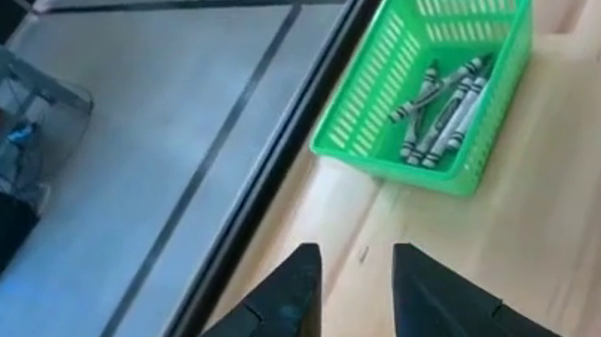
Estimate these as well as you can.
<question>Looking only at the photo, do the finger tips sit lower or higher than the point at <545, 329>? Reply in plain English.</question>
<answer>The finger tips are higher in the photo.</answer>
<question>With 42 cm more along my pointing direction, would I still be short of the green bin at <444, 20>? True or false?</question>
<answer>False.</answer>
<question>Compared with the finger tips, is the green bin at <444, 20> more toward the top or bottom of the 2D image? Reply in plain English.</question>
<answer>The green bin at <444, 20> is nearer the top of the 2D image than the finger tips.</answer>
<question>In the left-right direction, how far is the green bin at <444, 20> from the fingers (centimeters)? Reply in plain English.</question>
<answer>To line the gripper up with the green bin at <444, 20>, it needs to move 8.6 cm to the right.</answer>
